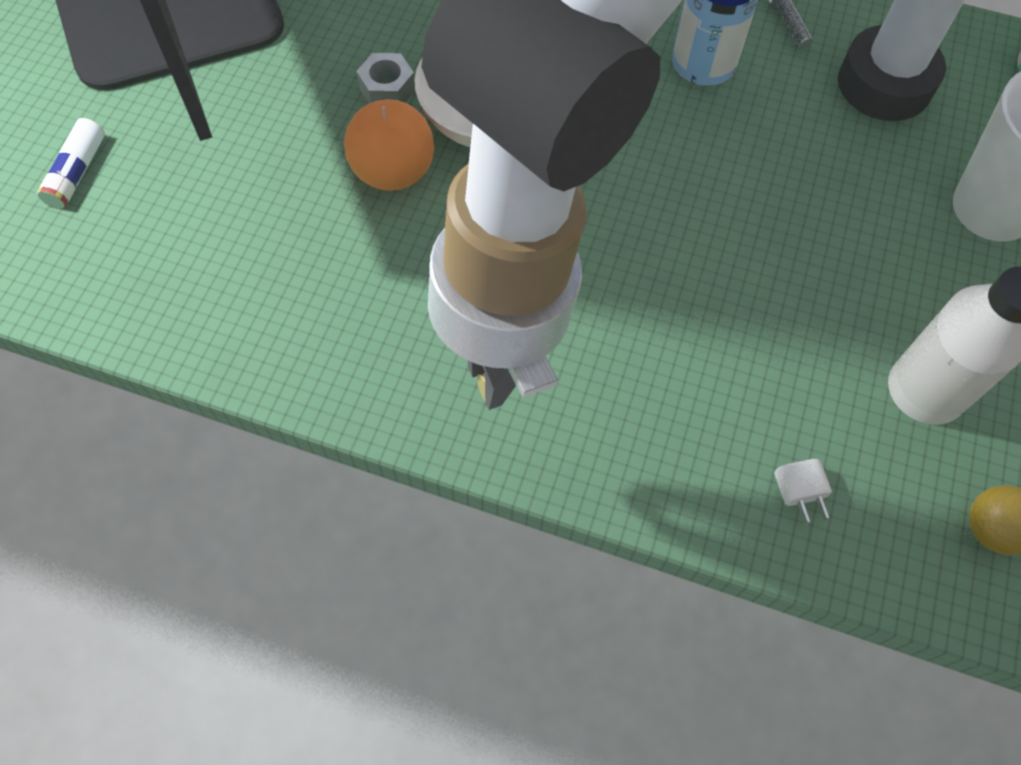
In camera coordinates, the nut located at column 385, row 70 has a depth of 752 mm.
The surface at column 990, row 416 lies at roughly 641 mm from the camera.
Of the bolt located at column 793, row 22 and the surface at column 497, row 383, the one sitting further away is the bolt located at column 793, row 22.
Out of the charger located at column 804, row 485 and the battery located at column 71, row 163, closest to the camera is the charger.
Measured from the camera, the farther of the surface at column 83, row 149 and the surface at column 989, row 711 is the surface at column 989, row 711.
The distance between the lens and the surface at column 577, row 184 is 344 mm.
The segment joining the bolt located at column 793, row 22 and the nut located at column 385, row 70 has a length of 337 mm.
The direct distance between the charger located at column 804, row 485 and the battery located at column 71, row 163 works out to 567 mm.
